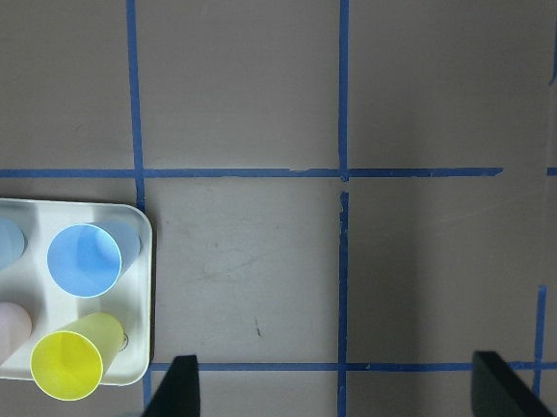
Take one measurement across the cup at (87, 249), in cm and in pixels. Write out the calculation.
Real size: about 7.6 cm
Edge pixels: (64, 230), (118, 276)
Size in pixels = sqrt((118 - 64)^2 + (276 - 230)^2) = 71 px
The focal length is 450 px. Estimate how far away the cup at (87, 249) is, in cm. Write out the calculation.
Distance = focal length * real size / size in pixels = 450 * 7.6 / 71 = 48.2 cm
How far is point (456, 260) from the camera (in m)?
0.53
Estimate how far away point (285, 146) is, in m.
0.52
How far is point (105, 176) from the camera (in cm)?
52.2
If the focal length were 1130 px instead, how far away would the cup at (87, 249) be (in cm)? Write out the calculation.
Distance = focal length * real size / size in pixels = 1130 * 7.6 / 71 = 121.0 cm
